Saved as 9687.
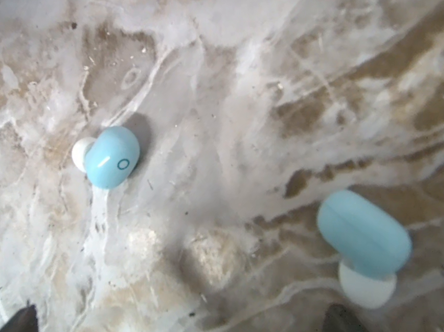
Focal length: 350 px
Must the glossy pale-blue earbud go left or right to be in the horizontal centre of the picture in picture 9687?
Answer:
right
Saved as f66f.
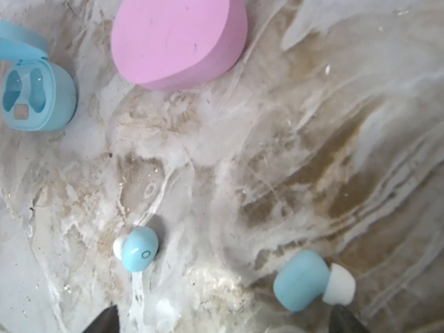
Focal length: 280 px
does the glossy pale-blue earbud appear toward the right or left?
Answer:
left
